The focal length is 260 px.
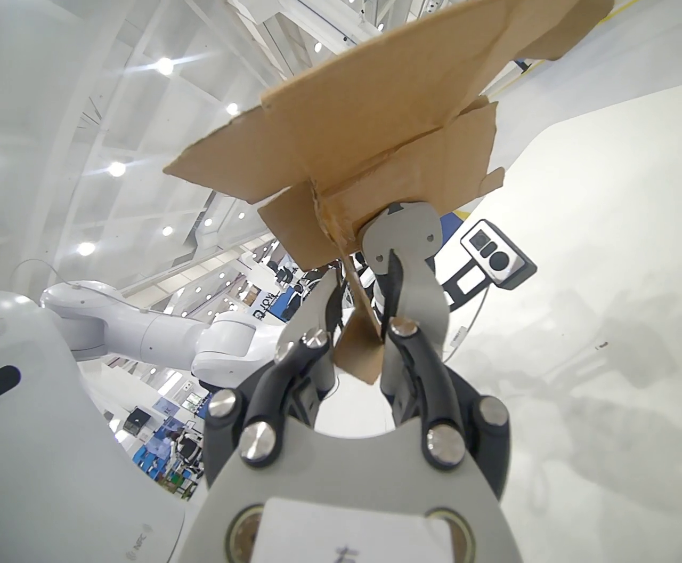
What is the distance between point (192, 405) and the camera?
4769 mm

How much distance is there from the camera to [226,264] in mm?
6267

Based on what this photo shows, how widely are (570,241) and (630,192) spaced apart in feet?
0.29

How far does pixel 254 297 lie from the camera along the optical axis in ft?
20.30

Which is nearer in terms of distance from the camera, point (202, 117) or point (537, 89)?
point (537, 89)

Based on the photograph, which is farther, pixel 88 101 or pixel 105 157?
pixel 105 157

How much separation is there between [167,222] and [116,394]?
332.7cm

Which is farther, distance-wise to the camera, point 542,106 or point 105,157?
point 105,157

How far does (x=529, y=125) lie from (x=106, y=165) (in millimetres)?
5573

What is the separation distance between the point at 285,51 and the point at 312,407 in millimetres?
6317

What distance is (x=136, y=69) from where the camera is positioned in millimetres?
3337

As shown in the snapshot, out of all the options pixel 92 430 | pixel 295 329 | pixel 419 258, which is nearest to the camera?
pixel 295 329

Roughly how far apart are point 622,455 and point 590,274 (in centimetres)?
19.6

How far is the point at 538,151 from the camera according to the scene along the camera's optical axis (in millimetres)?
567

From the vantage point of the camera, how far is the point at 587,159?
1.362 ft

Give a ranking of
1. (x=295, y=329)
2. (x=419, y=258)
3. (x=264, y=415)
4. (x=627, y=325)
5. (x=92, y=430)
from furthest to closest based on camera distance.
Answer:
(x=92, y=430) > (x=627, y=325) > (x=419, y=258) > (x=295, y=329) > (x=264, y=415)

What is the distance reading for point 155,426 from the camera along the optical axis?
4.25m

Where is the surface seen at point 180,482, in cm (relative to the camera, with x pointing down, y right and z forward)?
(360.3, -284.7, 388.1)

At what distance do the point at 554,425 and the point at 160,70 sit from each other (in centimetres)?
548.7

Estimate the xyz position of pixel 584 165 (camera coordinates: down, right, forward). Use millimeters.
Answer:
(-169, 390, 416)

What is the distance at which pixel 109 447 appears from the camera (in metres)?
0.29

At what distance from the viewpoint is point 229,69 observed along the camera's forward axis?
4.37 meters

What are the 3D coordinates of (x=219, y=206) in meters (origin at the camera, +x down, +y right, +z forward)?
(-1.409, -3.074, 5.910)
